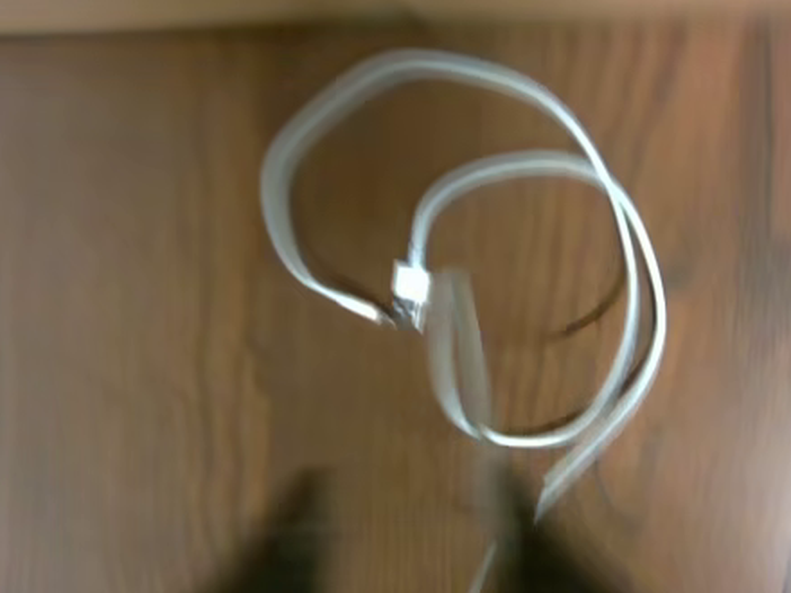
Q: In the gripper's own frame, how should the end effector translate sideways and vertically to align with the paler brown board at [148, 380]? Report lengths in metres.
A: 0.142 m left; 0.110 m down
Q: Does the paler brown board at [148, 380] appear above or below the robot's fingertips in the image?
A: above
